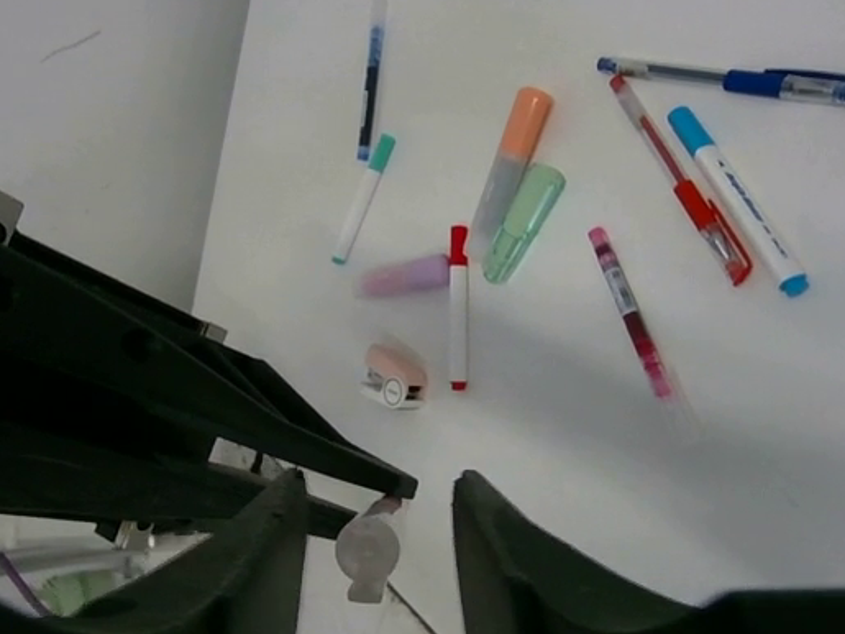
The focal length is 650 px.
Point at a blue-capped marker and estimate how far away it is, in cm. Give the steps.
Pixel: (383, 150)
Edges: (335, 263), (389, 134)
Size in pixels = sqrt((389 - 335)^2 + (263 - 134)^2) = 140 px
Real size ≈ 12.4 cm
Distance from the camera = focal length * real size / size in pixels = 650 * 12.4 / 140 = 57.6 cm
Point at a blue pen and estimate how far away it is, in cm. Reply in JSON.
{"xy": [791, 84], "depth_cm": 31.1}
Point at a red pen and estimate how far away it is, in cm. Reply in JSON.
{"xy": [703, 211], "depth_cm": 34.4}
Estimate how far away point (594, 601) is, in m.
0.07
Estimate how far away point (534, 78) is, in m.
0.43
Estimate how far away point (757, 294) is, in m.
0.33
